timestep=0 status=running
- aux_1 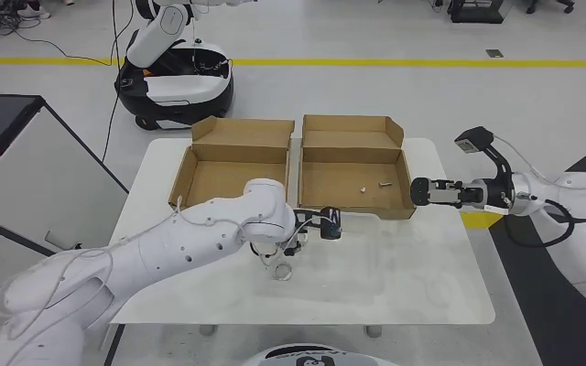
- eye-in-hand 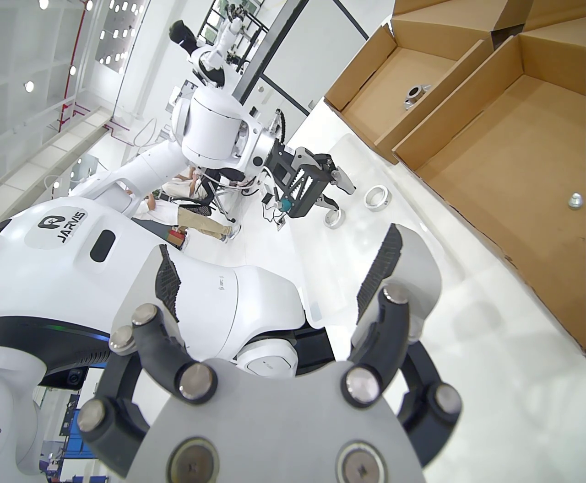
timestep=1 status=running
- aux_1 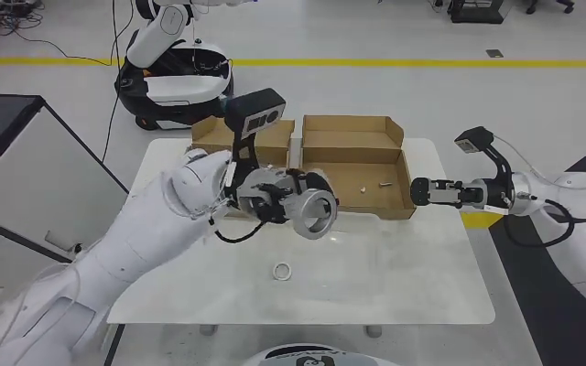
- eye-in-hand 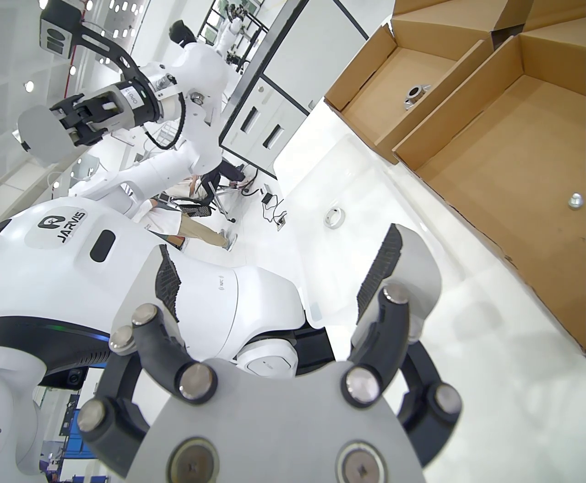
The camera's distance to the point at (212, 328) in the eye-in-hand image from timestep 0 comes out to 43.4 cm.
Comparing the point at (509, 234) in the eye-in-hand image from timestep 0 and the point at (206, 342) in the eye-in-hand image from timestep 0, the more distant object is the point at (206, 342) in the eye-in-hand image from timestep 0.
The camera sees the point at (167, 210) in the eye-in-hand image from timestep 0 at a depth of 300.7 cm.
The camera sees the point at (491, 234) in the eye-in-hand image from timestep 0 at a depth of 25.0 cm.
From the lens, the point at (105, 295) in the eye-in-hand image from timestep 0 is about 32.2 cm away.
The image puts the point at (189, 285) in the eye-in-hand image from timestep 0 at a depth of 43.6 cm.
